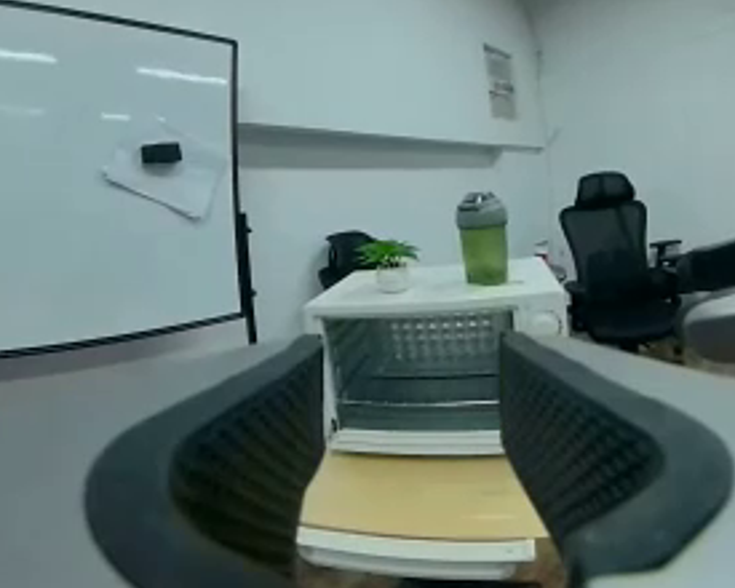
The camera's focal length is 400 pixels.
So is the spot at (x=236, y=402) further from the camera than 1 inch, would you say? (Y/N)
Y.

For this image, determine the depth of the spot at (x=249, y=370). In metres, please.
0.105 metres.

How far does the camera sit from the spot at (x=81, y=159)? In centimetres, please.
94.0 centimetres.

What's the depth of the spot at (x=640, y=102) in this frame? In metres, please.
2.523 metres.

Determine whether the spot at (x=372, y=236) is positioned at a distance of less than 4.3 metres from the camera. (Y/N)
Y.

